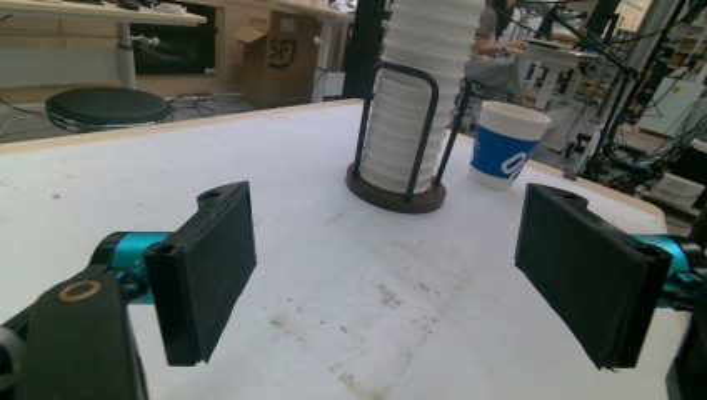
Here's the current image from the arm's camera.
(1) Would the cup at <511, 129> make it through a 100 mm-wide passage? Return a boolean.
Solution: True
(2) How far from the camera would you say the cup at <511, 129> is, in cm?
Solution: Maybe 40.5 cm.
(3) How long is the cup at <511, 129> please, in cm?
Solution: I'd guess 10.8 cm.
